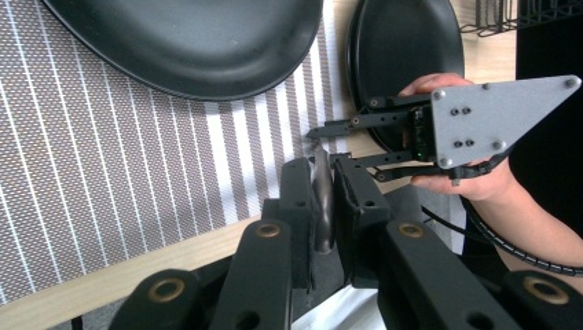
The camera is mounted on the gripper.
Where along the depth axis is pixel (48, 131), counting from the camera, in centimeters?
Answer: 18.1 centimeters
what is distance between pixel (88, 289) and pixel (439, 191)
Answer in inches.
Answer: 11.2 inches
